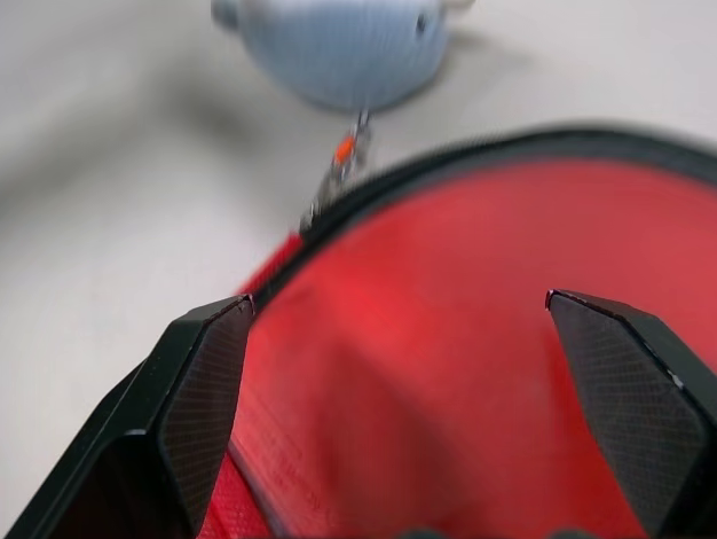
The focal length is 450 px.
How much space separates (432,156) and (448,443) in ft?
0.337

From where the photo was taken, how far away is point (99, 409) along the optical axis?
0.061 m

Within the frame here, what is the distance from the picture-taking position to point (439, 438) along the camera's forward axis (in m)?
0.104

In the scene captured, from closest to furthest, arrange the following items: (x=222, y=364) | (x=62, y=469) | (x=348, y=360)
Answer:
(x=62, y=469), (x=222, y=364), (x=348, y=360)

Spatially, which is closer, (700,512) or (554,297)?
(700,512)

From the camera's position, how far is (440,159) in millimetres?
163

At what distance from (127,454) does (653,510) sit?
0.255 ft

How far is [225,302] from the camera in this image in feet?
0.311

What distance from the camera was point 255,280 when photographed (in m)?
0.159

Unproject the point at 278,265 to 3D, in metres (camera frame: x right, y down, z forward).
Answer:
(-0.028, -0.001, 0.157)

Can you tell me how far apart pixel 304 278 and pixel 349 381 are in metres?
0.040

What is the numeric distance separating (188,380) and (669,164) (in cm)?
15.9

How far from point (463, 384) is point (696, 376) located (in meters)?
0.049

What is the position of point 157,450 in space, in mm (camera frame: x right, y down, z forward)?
(-27, 24, 60)

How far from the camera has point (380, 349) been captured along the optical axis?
12.1cm

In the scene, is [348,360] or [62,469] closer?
[62,469]

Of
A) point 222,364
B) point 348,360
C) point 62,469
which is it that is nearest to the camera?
point 62,469

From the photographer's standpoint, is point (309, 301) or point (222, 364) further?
point (309, 301)

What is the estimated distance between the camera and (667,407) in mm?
66

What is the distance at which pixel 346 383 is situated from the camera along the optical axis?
0.119 meters

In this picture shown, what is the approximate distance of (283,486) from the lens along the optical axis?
0.118m

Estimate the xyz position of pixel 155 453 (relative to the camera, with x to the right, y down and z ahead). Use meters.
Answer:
(-0.027, 0.025, 0.060)

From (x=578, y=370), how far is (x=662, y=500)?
0.089ft
